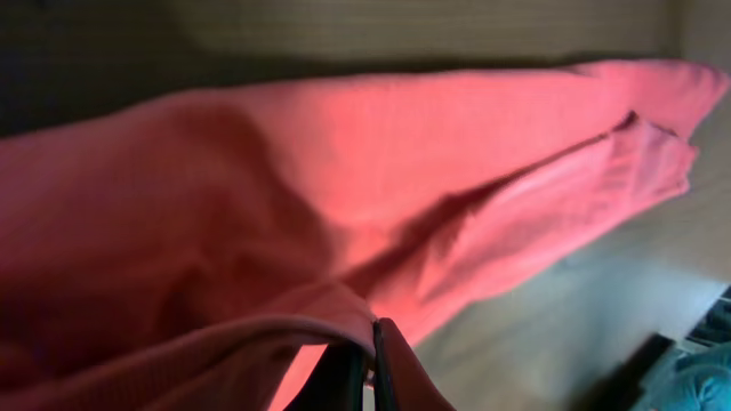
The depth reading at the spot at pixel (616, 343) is 38 centimetres.
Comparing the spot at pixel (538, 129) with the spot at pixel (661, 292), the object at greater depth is the spot at pixel (661, 292).
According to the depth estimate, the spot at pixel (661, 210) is 40 centimetres from the camera.
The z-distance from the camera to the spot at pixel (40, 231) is 10 centimetres.
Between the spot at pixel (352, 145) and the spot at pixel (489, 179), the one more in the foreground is the spot at pixel (352, 145).
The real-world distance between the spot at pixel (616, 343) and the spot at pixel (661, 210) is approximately 15 centimetres.
